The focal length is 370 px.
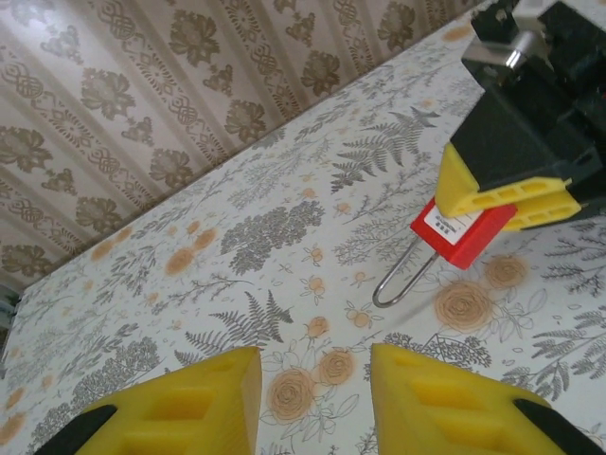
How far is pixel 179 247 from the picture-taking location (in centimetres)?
47.3

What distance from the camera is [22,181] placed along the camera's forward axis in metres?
0.528

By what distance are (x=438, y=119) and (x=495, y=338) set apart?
0.266 metres

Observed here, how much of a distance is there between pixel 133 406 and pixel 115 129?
55.5 centimetres

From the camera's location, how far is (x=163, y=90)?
52.2 centimetres

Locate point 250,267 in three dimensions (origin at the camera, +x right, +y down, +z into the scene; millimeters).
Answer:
(-60, 42, 395)

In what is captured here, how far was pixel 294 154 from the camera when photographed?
1.648 ft

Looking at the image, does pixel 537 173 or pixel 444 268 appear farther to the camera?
pixel 444 268

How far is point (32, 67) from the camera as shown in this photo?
1.505ft

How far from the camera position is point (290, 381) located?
291 millimetres

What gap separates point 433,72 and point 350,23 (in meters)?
0.158

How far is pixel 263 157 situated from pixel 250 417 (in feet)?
1.552

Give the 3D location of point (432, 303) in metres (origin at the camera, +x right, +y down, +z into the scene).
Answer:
(0.097, 0.058, 0.284)

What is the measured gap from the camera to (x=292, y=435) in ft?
0.866

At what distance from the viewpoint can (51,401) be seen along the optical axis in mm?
389

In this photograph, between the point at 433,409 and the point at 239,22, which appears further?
the point at 239,22

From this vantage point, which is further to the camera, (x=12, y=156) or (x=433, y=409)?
(x=12, y=156)

